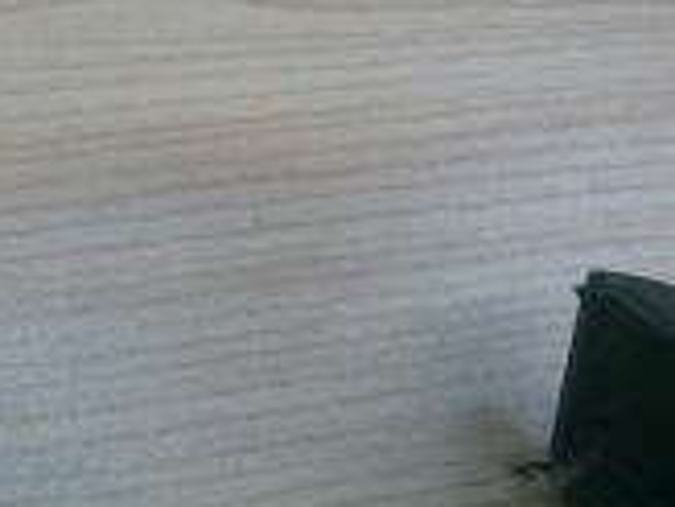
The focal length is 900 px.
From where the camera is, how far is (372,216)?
121mm

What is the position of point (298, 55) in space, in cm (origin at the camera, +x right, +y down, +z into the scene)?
(-0.6, -2.8, 13.2)

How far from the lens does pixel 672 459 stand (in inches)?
3.31

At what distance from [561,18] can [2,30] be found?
0.272 ft

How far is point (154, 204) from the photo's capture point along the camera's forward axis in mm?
115

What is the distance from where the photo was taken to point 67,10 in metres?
0.129

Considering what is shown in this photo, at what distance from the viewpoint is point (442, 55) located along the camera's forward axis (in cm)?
13.7

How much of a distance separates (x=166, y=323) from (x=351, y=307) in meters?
0.023

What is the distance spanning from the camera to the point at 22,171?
0.114 m

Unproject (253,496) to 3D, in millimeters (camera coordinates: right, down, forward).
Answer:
(-10, 27, 99)

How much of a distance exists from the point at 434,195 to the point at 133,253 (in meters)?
0.041

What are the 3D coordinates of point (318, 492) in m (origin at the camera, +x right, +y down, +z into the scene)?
(-0.002, 0.027, 0.101)

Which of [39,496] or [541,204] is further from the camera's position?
[541,204]

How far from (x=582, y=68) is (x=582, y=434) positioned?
65 mm

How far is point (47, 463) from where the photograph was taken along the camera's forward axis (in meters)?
0.096

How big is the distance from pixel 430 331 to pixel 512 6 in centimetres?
5.7

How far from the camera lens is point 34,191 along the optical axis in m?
0.113

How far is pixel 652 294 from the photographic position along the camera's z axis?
91mm

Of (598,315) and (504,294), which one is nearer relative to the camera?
(598,315)
